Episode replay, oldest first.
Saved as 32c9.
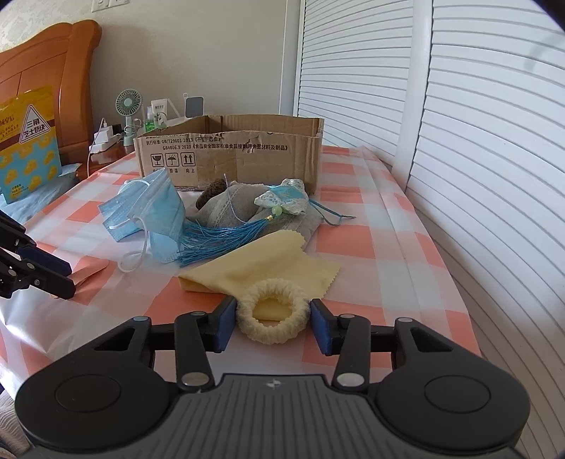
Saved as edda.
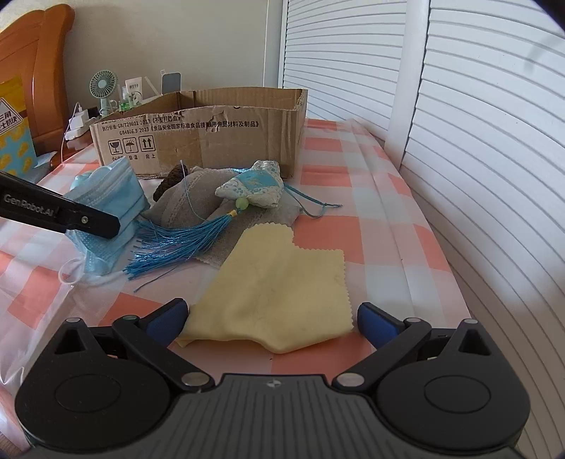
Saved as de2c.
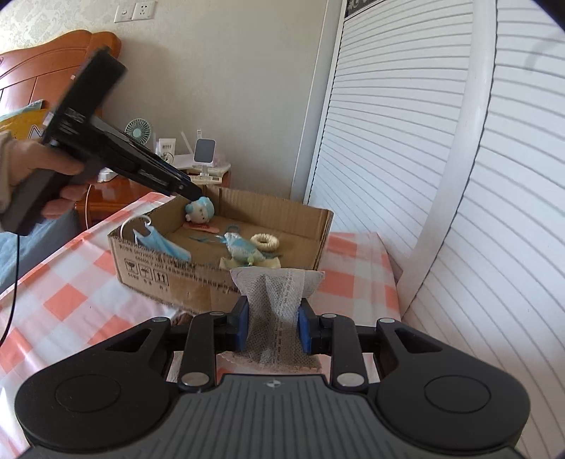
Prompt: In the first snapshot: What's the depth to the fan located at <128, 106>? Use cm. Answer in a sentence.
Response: I'd say 74.6 cm.

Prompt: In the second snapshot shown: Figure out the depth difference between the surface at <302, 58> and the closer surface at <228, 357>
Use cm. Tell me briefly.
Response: About 59.3 cm further away.

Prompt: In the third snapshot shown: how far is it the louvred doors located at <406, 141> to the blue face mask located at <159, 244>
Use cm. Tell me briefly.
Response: About 48.8 cm.

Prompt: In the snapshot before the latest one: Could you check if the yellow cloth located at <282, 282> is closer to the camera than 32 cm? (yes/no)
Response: yes

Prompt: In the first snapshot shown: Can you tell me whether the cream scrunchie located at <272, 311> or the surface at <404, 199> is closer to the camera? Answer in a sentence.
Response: I'd say the cream scrunchie located at <272, 311>.

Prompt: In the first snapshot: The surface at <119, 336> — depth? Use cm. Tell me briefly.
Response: Looks like 7.3 cm.

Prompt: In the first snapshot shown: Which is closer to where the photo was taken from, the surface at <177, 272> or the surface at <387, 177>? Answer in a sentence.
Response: I'd say the surface at <177, 272>.

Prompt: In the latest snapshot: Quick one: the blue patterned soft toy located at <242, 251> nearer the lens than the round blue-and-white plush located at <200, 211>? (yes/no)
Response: yes

